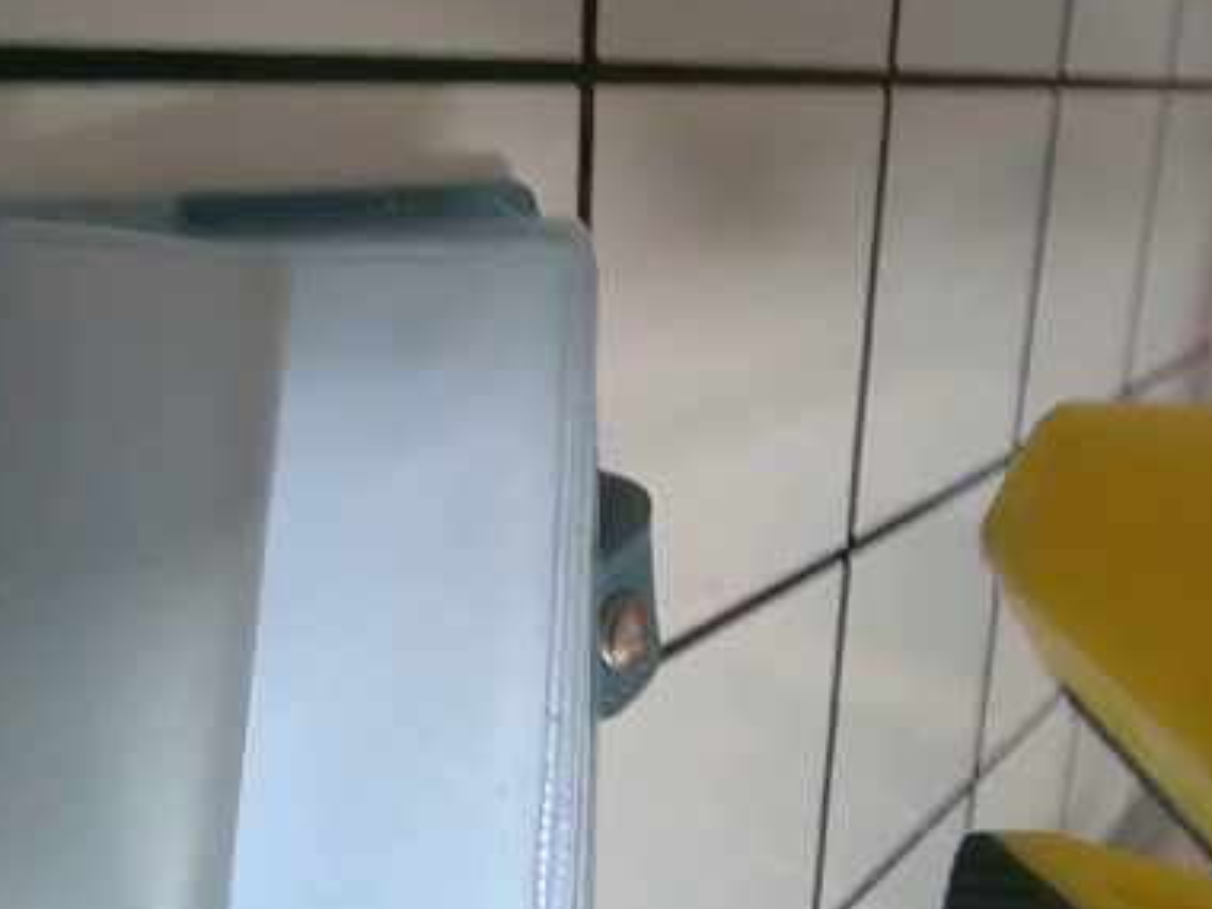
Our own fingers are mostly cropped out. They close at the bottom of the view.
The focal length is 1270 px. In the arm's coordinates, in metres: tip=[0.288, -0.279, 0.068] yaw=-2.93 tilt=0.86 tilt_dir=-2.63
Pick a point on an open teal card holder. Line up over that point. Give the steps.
Open teal card holder: pixel (381, 613)
Where the gripper would land: (187, 746)
Gap right in the image ≈ 0.028 m
Gap up in the image ≈ 0.004 m
Image right, in the arm's axes = (cos(yaw), sin(yaw)) = (cos(-2.93), sin(-2.93)) = (-0.978, -0.210)
Image up, in the arm's axes = (-sin(yaw), cos(yaw)) = (0.210, -0.978)
Move = gap right × image right + gap up × image up = 0.028 × (-0.978, -0.210) + 0.004 × (0.210, -0.978) = (-0.027, -0.010) m
Goal = tip + move = (0.288, -0.279) + (-0.027, -0.010) = (0.261, -0.289) m
Length of the move = √((-0.027)² + (-0.010)²) = 0.029 m
Lined up before moving (within 0.02 m)? 0.029 ≥ 0.02, so no
